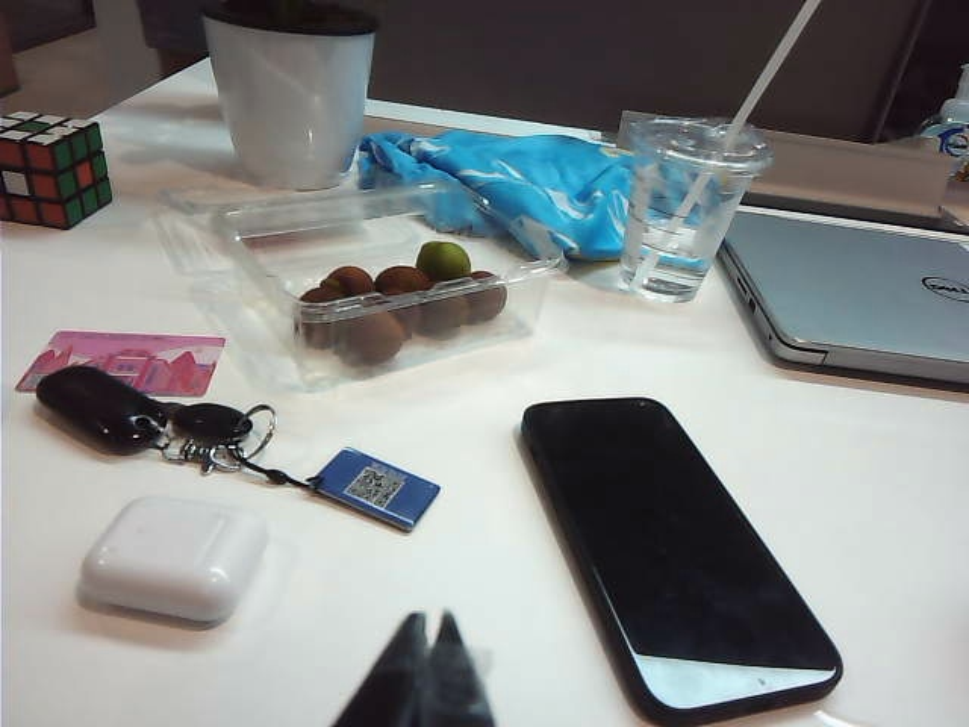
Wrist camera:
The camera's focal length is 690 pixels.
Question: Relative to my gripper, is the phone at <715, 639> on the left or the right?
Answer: right

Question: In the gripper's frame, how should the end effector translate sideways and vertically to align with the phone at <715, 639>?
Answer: Right by 87 millimeters; down by 129 millimeters

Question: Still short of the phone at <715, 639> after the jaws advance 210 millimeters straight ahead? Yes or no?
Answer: No

